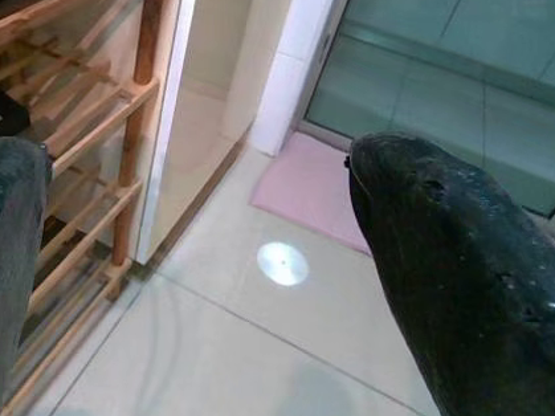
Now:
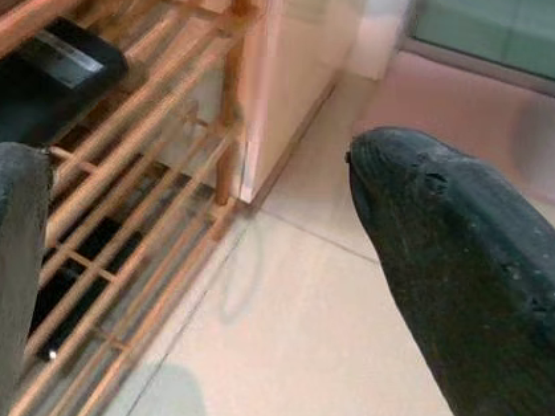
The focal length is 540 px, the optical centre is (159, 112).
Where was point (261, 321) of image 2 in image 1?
[148, 383]
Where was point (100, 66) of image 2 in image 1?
[1, 120]
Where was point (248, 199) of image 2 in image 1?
[143, 260]
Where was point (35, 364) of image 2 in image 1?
out of view
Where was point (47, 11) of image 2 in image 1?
out of view
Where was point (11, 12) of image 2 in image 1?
out of view
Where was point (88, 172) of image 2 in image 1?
out of view
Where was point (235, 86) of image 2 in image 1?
[136, 149]
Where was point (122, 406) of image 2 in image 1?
out of view
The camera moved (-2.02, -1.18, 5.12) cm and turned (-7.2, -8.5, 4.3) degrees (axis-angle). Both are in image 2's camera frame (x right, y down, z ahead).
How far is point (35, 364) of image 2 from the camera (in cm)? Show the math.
In image 1: out of view, so can't triangulate
Estimated depth: about 62.5 cm
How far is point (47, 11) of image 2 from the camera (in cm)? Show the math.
In image 1: out of view, so can't triangulate
Estimated depth: about 32.4 cm
